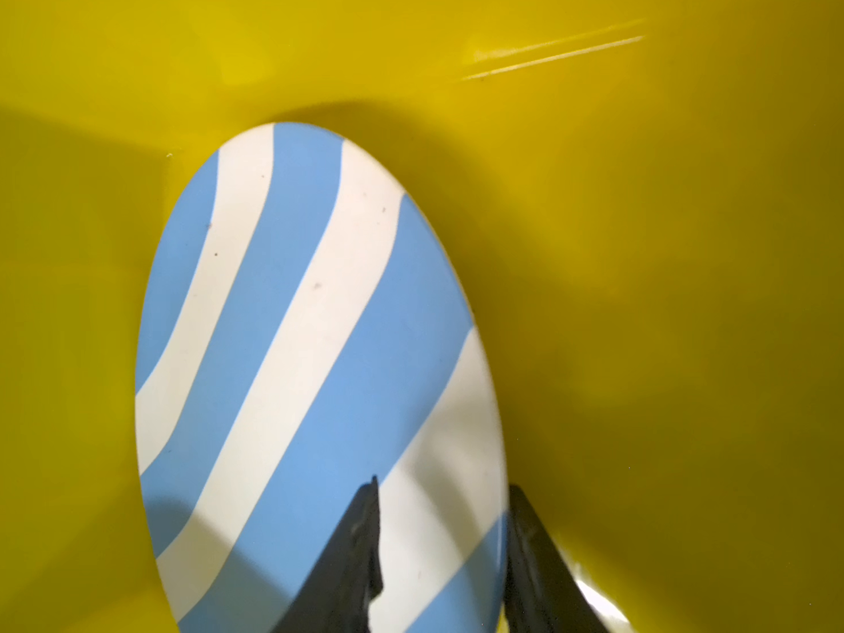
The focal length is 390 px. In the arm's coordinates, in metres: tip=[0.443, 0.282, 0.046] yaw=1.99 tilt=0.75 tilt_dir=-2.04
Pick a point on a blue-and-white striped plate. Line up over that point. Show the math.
Blue-and-white striped plate: pixel (312, 333)
Going straight down, the gripper lands at: (442, 493)
Offset right in the image ≈ -0.053 m
Offset up in the image ≈ 0.038 m
Image right, in the arm's axes = (cos(yaw), sin(yaw)) = (cos(1.99), sin(1.99)) = (-0.407, 0.913)
Image up, in the arm's axes = (-sin(yaw), cos(yaw)) = (-0.913, -0.407)
Move = offset right · image right + offset up · image up = -0.053 · (-0.407, 0.913) + 0.038 · (-0.913, -0.407) = (-0.013, -0.064) m
New position = tip + move = (0.443, 0.282) + (-0.013, -0.064) = (0.430, 0.218) m
Length of the move = √((-0.013)² + (-0.064)²) = 0.065 m
Lined up before moving (within 0.02 m)? 0.065 ≥ 0.02, so no
